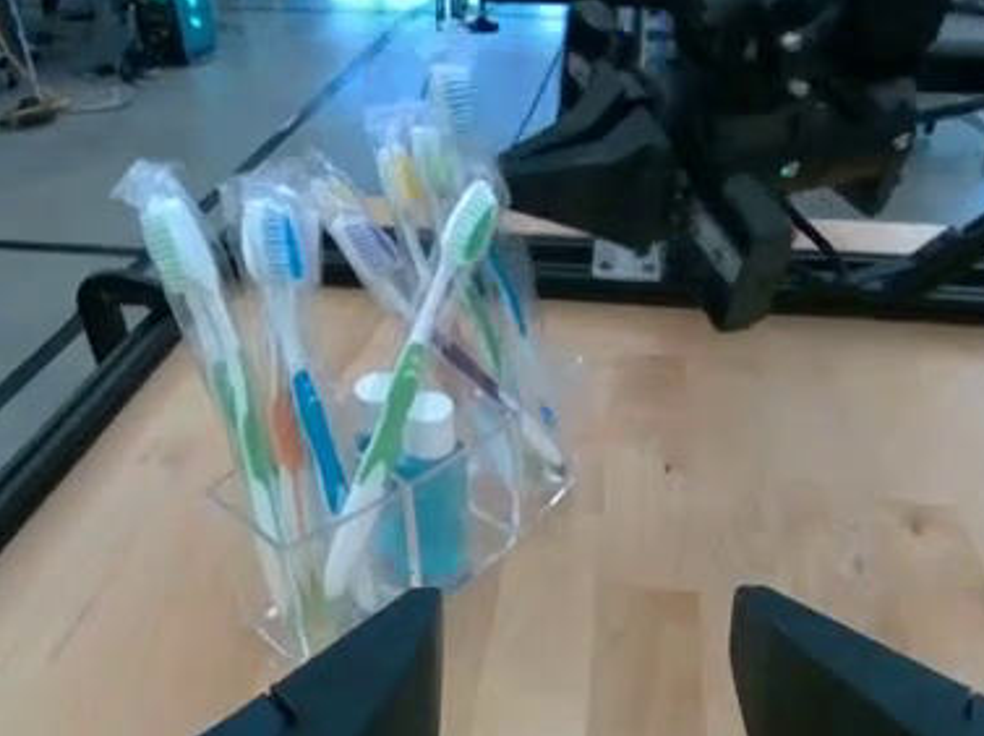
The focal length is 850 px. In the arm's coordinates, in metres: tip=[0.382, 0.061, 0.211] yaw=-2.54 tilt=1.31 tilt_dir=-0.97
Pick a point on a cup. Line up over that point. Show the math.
Cup: pixel (395, 512)
Going straight down, the gripper lands: below the picture
Error right in the picture ≈ -0.058 m
Error up in the picture ≈ 0.196 m
Picture right, in the arm's axes = (cos(yaw), sin(yaw)) = (cos(-2.54), sin(-2.54)) = (-0.824, -0.566)
Picture up, in the arm's axes = (-sin(yaw), cos(yaw)) = (0.566, -0.824)
Move = error right × picture right + error up × picture up = -0.058 × (-0.824, -0.566) + 0.196 × (0.566, -0.824) = (0.159, -0.129) m
New position = tip + move = (0.382, 0.061) + (0.159, -0.129) = (0.541, -0.068) m
Length of the move = √(0.159² + (-0.129)²) = 0.205 m
Already lined up (within 0.02 m)? 0.205 ≥ 0.02, so no
